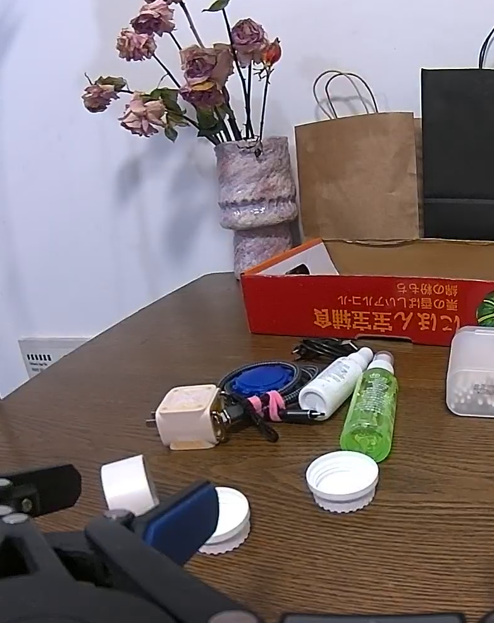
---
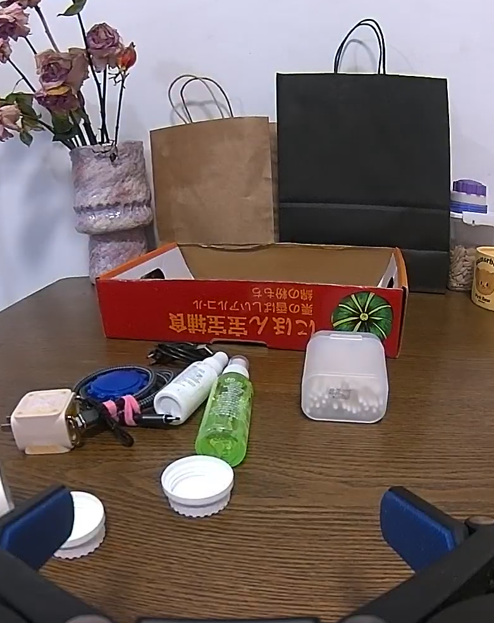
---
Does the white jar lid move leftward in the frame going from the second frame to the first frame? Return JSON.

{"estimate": "no"}

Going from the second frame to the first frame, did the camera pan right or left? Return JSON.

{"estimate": "left"}

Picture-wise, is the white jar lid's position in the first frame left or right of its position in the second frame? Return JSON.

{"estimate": "right"}

